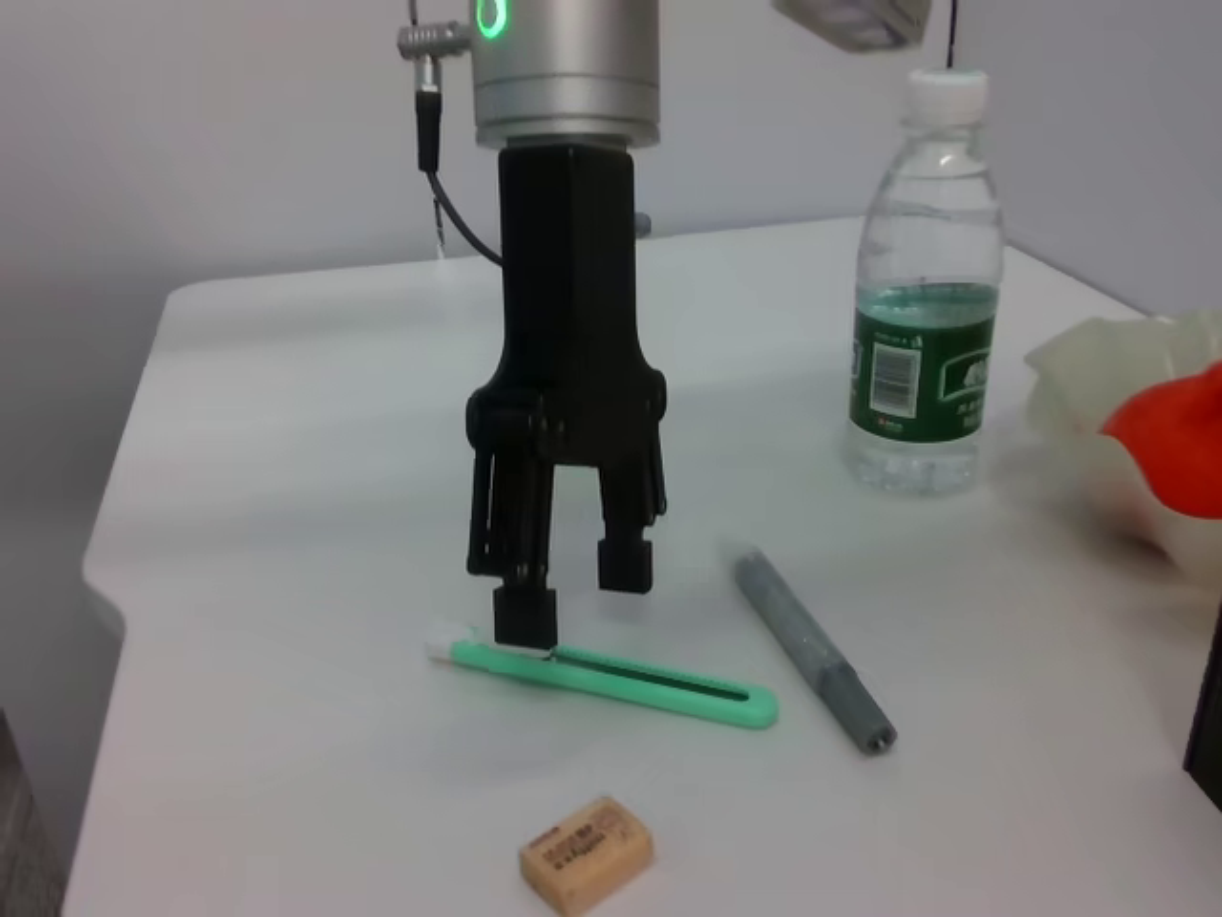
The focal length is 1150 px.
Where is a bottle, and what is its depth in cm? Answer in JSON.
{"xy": [930, 239], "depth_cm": 48.1}
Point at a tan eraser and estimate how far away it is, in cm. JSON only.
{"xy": [596, 851], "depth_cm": 32.6}
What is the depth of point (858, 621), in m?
0.442
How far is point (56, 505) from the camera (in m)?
0.894
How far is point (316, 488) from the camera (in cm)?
55.1
